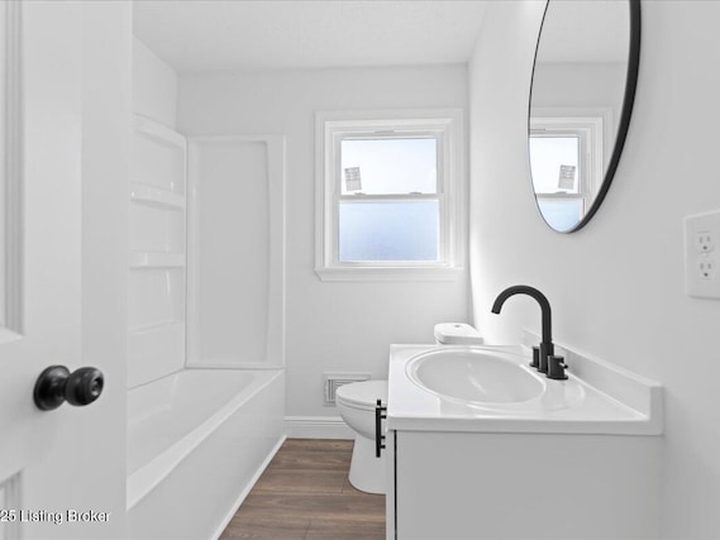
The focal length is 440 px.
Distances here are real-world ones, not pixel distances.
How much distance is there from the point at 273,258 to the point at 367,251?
58cm

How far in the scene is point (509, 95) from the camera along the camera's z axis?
1.76 m

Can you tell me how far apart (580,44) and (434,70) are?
165cm

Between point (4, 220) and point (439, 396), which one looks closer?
point (4, 220)

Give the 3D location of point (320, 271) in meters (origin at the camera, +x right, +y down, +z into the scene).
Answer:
(-0.24, 0.01, 2.67)

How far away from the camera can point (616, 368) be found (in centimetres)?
93

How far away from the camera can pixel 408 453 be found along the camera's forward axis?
0.80m

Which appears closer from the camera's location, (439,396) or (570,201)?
(439,396)

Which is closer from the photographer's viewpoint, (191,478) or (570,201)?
(570,201)

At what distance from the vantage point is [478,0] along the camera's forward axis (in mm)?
2088

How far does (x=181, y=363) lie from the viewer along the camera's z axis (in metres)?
2.75

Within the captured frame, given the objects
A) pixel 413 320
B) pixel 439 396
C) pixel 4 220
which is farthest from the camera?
pixel 413 320

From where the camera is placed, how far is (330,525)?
5.77ft

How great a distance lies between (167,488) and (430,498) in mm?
957

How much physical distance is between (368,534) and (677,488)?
49.9 inches

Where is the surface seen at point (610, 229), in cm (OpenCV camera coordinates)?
(58, -9, 99)

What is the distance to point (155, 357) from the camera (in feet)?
8.19

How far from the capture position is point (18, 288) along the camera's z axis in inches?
21.3

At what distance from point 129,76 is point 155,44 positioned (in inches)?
82.0

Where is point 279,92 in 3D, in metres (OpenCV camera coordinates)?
(-0.50, -1.11, 2.75)

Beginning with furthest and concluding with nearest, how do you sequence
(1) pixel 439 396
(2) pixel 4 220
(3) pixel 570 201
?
(3) pixel 570 201, (1) pixel 439 396, (2) pixel 4 220

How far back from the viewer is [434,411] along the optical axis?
0.84 meters

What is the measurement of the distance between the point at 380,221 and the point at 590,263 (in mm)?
1749
